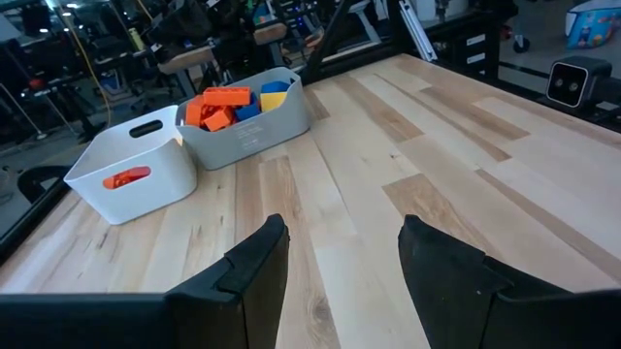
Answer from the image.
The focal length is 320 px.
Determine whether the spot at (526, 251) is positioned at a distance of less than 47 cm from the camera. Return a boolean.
True
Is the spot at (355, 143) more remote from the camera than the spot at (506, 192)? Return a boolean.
True
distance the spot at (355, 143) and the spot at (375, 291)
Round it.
23 cm
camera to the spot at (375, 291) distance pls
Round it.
24 cm
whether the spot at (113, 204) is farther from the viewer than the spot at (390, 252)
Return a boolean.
True
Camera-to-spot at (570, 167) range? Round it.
28 cm
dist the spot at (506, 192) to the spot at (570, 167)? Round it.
7 cm
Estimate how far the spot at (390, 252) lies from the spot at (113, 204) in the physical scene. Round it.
35 cm
